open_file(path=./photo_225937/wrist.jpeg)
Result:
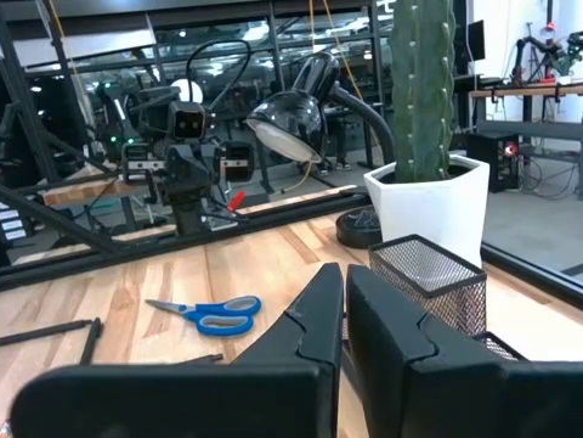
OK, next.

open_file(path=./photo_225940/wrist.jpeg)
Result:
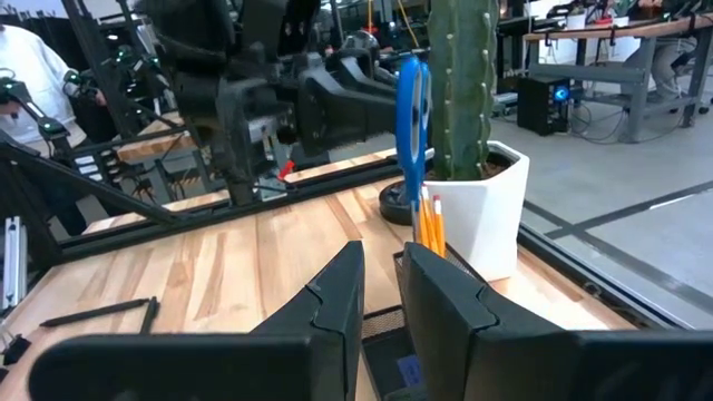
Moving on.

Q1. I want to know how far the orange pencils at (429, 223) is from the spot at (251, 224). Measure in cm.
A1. 44

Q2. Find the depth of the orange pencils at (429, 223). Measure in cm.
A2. 34

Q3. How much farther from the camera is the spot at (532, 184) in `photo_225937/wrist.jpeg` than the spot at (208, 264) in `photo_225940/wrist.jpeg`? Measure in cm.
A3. 267

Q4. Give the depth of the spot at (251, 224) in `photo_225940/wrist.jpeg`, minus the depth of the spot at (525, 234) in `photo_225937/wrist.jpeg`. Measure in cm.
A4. -175

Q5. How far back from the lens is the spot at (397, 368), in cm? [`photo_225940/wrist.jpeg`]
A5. 34

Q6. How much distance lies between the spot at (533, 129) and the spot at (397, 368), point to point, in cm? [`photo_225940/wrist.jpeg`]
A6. 359

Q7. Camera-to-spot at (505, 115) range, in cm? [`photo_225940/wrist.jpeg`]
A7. 399

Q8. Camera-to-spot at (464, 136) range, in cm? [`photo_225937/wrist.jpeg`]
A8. 358

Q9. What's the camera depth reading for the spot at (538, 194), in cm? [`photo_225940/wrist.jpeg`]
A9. 233

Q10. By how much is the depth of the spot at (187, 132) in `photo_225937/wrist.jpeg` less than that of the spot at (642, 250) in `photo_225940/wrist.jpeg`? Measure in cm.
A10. 108

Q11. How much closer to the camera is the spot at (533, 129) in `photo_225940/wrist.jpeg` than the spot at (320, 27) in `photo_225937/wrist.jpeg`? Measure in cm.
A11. 162

